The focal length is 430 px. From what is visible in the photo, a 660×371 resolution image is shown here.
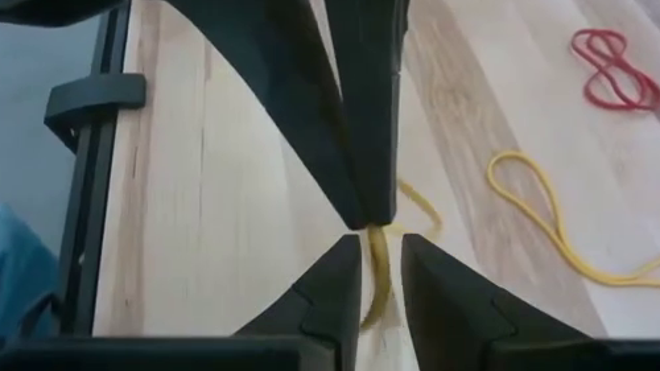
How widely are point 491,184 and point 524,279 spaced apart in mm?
53

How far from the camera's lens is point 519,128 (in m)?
0.248

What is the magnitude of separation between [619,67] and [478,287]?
0.266 metres

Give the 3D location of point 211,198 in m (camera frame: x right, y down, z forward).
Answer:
(-0.064, 0.007, 0.235)

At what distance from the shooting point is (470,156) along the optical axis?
0.240 m

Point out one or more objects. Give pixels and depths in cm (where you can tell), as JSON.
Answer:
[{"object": "yellow strand", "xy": [379, 277]}, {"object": "curl", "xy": [419, 211], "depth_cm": 22.4}]

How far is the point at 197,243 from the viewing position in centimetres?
22.2

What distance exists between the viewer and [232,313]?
0.667ft

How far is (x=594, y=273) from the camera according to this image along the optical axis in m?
0.203

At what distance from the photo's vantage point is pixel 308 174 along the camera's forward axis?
0.782 ft

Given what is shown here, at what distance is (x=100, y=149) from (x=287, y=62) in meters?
0.209

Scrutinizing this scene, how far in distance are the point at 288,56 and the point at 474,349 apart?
0.063 m

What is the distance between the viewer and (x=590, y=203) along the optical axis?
22.1 centimetres

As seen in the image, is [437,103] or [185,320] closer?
[185,320]

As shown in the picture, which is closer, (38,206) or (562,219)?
(562,219)

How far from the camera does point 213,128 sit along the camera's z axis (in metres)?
0.258

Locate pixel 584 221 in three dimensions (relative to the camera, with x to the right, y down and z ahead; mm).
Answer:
(131, 18, 217)

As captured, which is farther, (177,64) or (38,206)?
(177,64)
